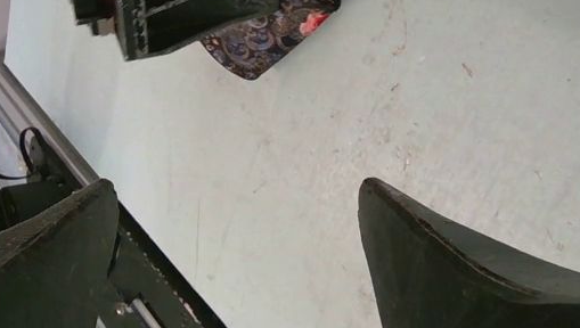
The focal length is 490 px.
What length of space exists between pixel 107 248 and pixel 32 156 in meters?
0.48

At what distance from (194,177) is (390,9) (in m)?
0.20

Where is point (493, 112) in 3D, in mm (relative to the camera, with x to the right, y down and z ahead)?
(90, -24, 228)

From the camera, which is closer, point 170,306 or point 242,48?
point 242,48

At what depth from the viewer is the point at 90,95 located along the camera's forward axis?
18.24 inches

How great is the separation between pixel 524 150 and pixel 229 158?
0.19 meters

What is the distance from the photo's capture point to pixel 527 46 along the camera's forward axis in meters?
0.21

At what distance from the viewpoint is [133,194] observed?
1.429ft

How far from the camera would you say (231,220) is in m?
0.35

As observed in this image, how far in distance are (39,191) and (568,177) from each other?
45.1 centimetres

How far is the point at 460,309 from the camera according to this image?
0.09 m

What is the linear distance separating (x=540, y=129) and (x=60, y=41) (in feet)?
1.50

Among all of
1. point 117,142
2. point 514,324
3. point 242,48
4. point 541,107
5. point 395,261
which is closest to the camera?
point 514,324

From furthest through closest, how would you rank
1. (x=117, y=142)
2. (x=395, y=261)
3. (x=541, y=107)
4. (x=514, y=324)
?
1. (x=117, y=142)
2. (x=541, y=107)
3. (x=395, y=261)
4. (x=514, y=324)

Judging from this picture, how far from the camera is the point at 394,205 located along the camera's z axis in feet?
0.39

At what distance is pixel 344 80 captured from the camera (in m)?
0.28

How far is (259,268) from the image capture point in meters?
0.34

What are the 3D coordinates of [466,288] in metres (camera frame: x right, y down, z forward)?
(0.028, 0.020, 0.083)

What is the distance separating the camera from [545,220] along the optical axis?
22.2cm

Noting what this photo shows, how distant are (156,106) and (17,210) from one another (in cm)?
18.8

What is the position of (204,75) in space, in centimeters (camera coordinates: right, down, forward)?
(-6.3, -6.4, 34.9)

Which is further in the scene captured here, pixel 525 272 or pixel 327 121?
pixel 327 121
